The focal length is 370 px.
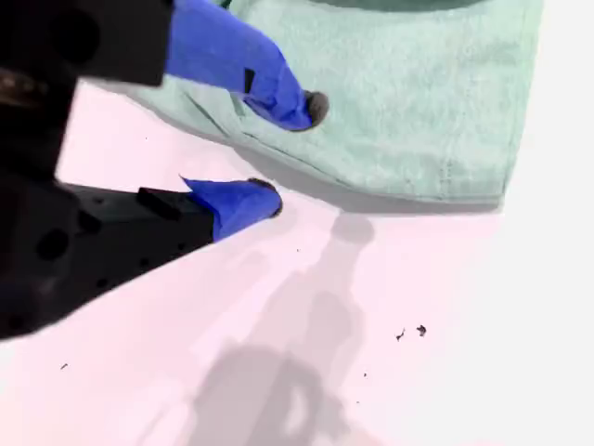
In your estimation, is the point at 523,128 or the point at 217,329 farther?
the point at 217,329

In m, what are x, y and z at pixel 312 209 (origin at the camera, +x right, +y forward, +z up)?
(0.005, 0.149, 0.007)

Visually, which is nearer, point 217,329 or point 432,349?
point 432,349

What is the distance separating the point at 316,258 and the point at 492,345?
0.065 m

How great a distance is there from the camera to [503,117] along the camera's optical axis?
111mm

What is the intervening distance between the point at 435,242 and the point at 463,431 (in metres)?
0.054

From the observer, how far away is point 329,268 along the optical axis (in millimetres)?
137

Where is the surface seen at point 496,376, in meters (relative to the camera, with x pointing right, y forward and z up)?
(0.053, 0.099, -0.041)

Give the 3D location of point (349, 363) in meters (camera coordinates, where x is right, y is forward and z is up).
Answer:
(0.017, 0.122, -0.045)

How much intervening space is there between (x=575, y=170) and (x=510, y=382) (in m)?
0.062

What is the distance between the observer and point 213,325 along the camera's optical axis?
159 millimetres

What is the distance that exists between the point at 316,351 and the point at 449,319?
4.7 cm

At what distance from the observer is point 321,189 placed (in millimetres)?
149

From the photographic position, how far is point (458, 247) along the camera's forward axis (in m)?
0.114

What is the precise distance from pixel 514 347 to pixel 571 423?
0.064 ft

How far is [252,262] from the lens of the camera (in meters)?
0.157

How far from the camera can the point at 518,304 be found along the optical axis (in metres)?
0.101

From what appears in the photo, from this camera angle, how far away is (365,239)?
13.2 cm

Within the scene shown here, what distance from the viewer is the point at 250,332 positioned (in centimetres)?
14.7

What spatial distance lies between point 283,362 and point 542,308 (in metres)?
0.085
